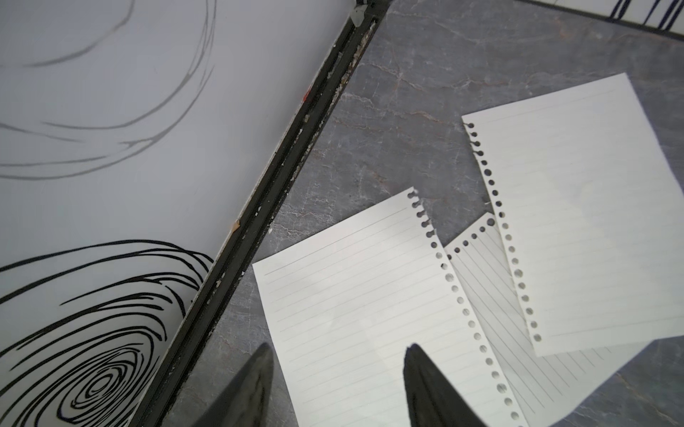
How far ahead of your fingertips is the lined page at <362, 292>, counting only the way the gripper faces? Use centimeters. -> In the gripper's forward direction, the gap from the tips to the lined page at <362, 292> measures 10.7 centimeters.
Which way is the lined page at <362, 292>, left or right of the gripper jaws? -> The lined page at <362, 292> lies to the gripper's right.
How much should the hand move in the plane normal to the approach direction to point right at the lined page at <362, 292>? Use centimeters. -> To center the lined page at <362, 292> on the tool axis, the gripper moves 2.1 centimeters right and 7.3 centimeters down.
